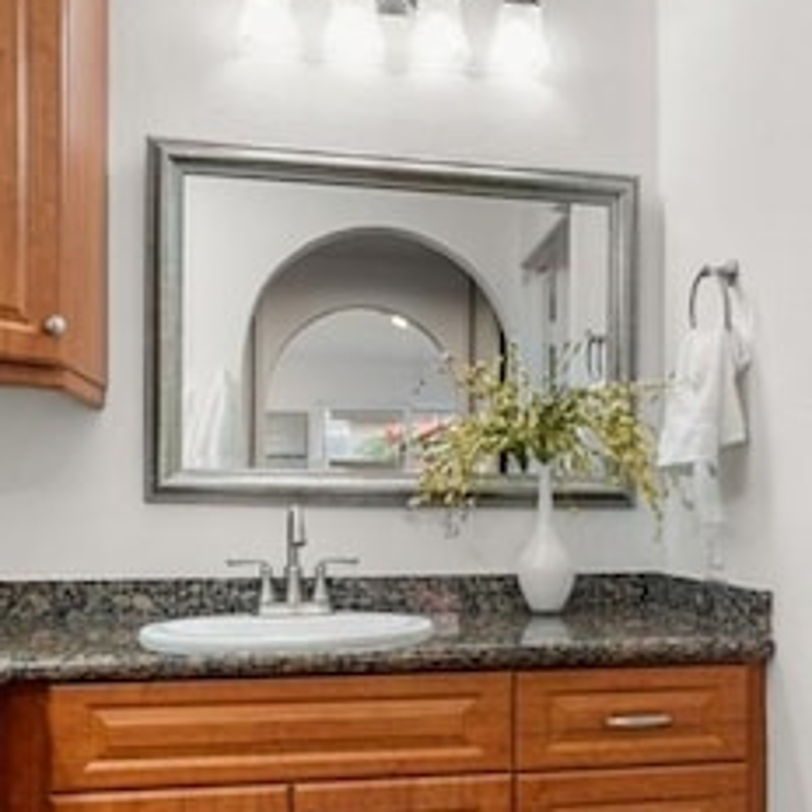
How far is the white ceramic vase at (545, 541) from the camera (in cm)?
211.9
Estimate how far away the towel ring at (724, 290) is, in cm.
189.9
